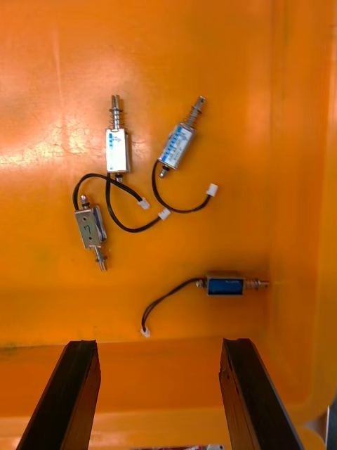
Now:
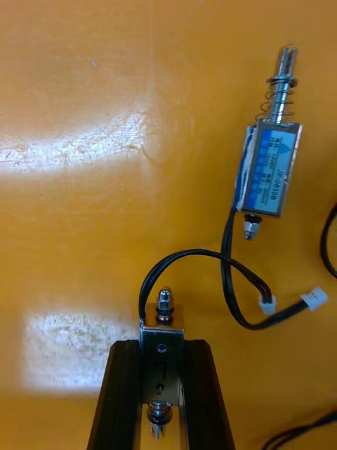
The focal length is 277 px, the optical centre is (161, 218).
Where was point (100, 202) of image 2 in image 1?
[42, 174]
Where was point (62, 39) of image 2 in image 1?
[17, 93]
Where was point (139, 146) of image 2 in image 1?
[59, 144]
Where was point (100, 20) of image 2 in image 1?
[34, 84]
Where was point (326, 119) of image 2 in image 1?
[149, 126]
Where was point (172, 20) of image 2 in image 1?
[69, 82]
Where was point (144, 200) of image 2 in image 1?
[65, 171]
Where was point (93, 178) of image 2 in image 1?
[38, 162]
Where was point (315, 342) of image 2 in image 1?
[164, 244]
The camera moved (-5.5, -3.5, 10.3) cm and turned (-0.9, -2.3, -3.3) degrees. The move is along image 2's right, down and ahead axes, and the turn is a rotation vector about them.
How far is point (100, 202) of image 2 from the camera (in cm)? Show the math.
Same point in image 1: (42, 174)
Lens distortion: small
Corrected for the turn = (42, 174) rotated by (0.9, 2.3, 3.3) degrees = (57, 164)
Disparity in x = 57 - 100 = -43 px
Pixels from centre = 57 - 161 = -104 px
Depth = (focal length × move right - pixels from centre × move ahead) / disparity = (277 × (-5.5) - (-104) × 10.3) / (-43) = (-1523.5 - (-1071.2)) / (-43) = -452.3 / (-43) = 10.5 cm
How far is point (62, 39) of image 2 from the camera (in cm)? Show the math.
Same point in image 1: (17, 93)
Lens distortion: small
Corrected for the turn = (17, 93) rotated by (0.9, 2.3, 3.3) degrees = (37, 83)
Disparity in y = 83 - 39 = 44 px
Pixels from centre = 83 - 218 = -135 px
Depth = (focal length × move down - pixels from centre × move ahead) / disparity = (277 × (-3.5) - (-135) × 10.3) / 44 = (-969.5 - (-1390.5)) / 44 = 421 / 44 = 9.6 cm
